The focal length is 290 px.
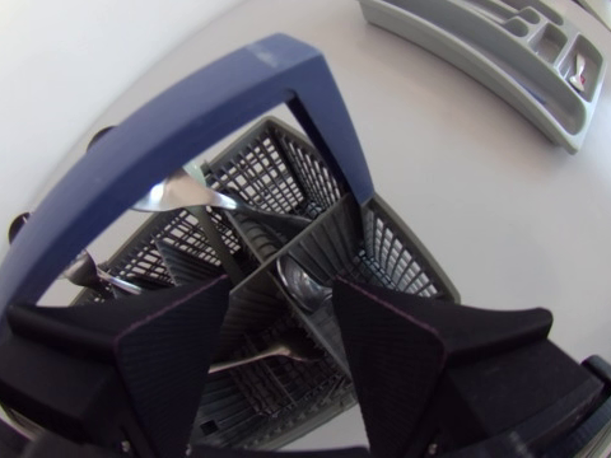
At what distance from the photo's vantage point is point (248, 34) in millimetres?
399

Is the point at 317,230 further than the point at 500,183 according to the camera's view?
No

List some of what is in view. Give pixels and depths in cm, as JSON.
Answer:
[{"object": "thin handle", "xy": [267, 353], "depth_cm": 17.0}, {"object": "blue handle", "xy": [139, 166], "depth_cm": 4.5}, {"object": "spoon", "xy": [183, 197], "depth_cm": 14.6}]

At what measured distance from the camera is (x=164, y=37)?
1.415 ft

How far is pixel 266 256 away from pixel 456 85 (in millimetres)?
293

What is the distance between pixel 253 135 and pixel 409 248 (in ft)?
0.355

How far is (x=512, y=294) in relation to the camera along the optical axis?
0.197 metres

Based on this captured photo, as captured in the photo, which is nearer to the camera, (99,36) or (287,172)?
(287,172)

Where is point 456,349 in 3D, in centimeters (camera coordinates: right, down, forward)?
(2.7, 2.2, 4.4)

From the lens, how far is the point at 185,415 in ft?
0.239

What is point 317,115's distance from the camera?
0.069 meters

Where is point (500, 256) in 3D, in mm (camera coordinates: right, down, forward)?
(171, 27, 210)

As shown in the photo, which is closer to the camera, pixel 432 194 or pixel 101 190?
pixel 101 190

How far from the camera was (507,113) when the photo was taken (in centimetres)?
24.5

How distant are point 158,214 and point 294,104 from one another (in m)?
0.133

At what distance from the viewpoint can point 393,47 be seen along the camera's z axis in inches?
12.29

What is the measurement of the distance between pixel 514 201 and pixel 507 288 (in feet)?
0.265

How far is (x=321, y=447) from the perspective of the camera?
19.5cm
